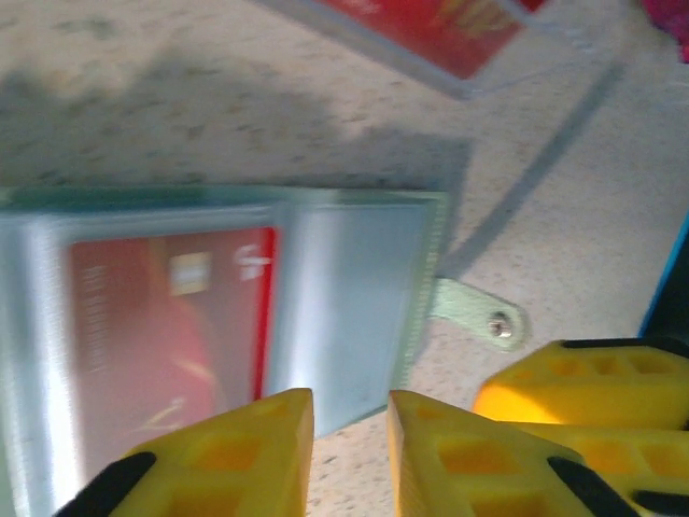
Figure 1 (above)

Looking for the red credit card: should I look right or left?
left

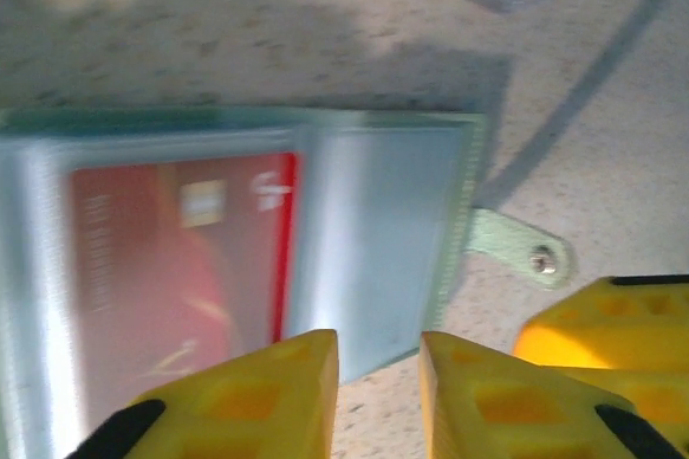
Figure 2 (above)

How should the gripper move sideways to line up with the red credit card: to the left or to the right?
left

